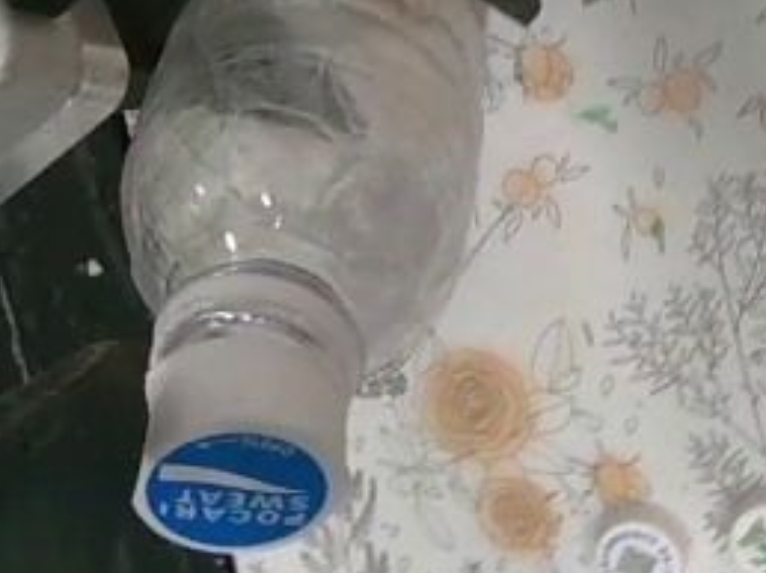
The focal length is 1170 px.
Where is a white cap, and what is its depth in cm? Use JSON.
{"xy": [253, 381], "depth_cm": 15.6}
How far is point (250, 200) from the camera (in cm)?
18.3
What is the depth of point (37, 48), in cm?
15.3
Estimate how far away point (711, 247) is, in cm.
37.0
